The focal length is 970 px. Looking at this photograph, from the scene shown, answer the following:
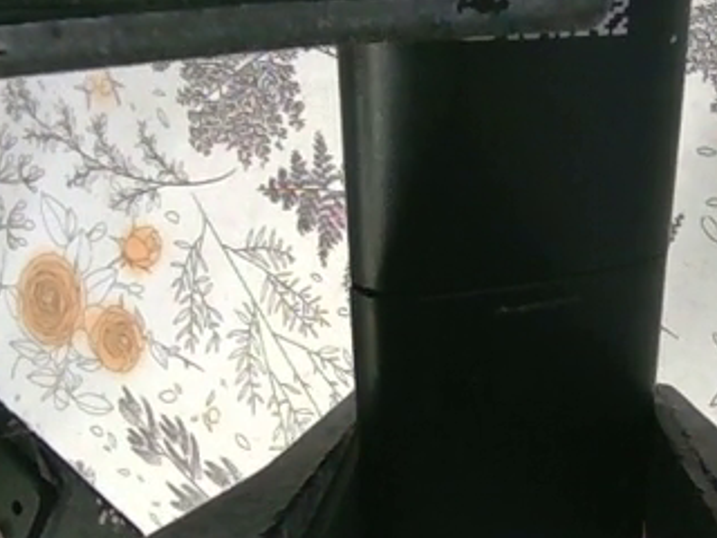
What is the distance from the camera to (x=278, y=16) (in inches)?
3.25

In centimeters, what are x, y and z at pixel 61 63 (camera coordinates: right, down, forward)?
(-2.2, -1.6, 7.9)

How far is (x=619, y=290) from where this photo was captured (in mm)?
110

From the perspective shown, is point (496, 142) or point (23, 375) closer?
point (496, 142)

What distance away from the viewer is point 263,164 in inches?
14.59

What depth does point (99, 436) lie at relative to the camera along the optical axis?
1.376 feet

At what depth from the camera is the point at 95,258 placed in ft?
1.373

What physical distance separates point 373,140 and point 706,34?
214mm

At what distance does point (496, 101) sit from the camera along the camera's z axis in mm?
99

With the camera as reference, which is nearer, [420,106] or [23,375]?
[420,106]

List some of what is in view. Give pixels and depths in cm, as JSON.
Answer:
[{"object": "remote", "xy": [511, 346], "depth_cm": 11.0}]

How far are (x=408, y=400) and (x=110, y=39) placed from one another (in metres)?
0.052

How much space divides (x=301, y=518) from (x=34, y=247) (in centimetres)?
36.6

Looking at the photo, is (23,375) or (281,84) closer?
(281,84)

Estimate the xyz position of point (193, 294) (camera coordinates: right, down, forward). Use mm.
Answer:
(-62, 10, 390)

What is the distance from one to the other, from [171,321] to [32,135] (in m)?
0.108

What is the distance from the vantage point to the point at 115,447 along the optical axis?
414 mm

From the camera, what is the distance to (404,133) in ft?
0.327
